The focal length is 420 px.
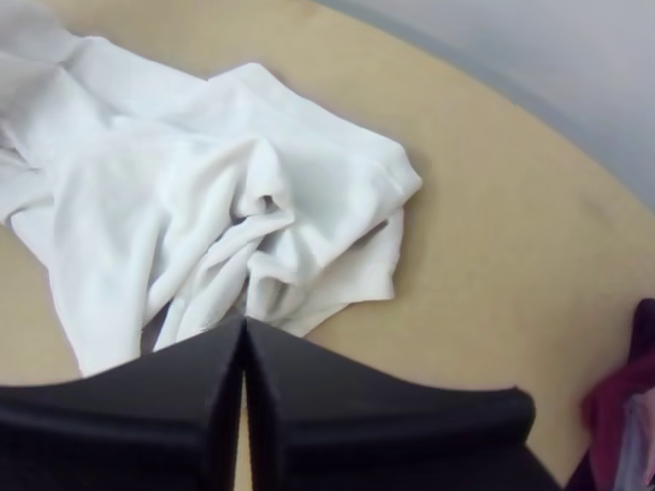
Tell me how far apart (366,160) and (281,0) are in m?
0.191

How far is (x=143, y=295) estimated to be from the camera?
20.5cm

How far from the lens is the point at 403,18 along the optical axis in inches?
13.72

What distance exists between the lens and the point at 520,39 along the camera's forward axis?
0.978ft

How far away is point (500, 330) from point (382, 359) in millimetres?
83

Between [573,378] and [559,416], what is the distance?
0.093 feet

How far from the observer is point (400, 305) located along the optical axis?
0.263 meters

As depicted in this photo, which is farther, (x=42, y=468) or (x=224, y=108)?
(x=224, y=108)

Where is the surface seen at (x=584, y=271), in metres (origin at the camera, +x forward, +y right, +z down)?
(0.266, 0.195, 0.022)

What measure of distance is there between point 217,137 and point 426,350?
19.8 centimetres

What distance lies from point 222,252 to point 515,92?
31.7cm

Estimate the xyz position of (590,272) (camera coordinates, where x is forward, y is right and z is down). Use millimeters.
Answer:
(266, 201, 23)

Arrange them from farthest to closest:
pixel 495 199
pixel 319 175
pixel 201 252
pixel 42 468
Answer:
1. pixel 495 199
2. pixel 319 175
3. pixel 201 252
4. pixel 42 468

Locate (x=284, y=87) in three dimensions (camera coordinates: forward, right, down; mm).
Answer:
(291, -29, -118)

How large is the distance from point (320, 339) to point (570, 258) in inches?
7.52

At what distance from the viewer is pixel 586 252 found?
0.270 m

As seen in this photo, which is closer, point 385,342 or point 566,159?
point 385,342

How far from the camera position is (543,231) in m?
0.274

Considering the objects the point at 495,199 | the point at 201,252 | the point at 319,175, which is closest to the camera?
the point at 201,252

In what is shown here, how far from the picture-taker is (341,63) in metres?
0.309

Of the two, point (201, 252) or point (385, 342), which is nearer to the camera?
point (201, 252)

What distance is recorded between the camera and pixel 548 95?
331 millimetres

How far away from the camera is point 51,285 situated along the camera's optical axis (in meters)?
0.258
